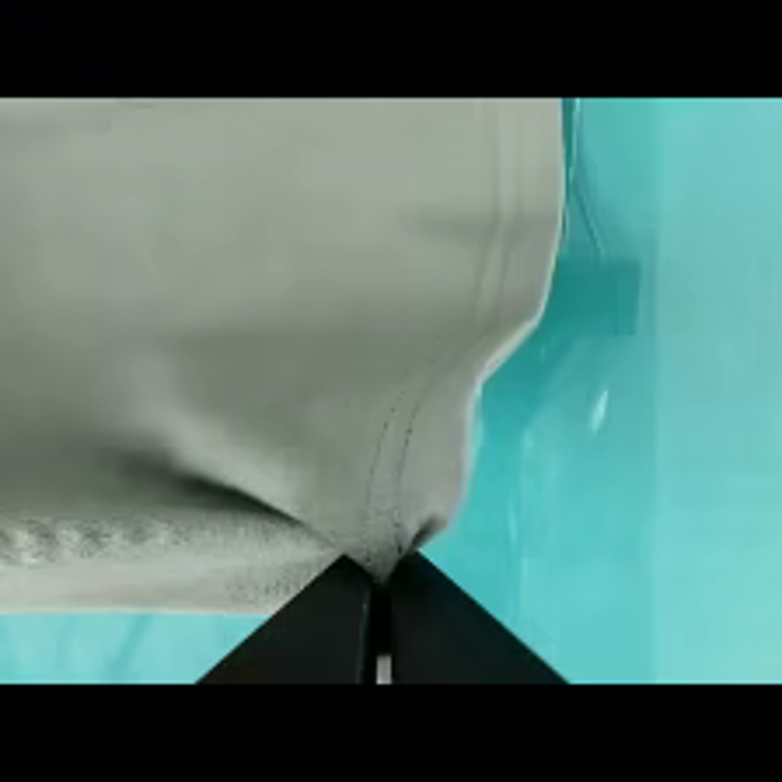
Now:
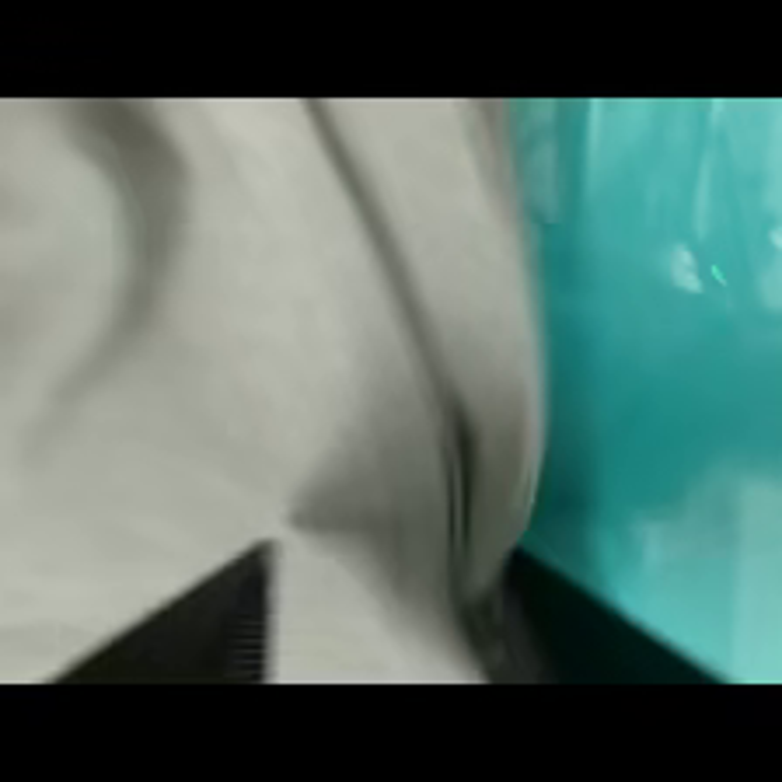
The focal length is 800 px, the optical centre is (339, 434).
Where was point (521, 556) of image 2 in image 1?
on the gripper
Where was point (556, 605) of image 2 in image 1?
on the gripper
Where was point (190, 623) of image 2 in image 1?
on the gripper
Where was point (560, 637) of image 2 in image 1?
on the gripper
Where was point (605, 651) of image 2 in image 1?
on the gripper
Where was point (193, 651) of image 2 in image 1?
on the gripper
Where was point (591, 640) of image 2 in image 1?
on the gripper
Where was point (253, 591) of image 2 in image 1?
on the gripper
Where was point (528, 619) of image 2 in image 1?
on the gripper
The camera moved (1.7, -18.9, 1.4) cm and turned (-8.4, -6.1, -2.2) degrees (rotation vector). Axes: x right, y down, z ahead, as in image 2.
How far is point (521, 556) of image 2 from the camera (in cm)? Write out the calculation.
In image 1: it moves with the camera, so can't triangulate
Depth by eye ~ 15.3 cm
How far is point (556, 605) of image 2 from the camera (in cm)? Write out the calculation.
In image 1: it moves with the camera, so can't triangulate
Depth by eye ~ 13.1 cm
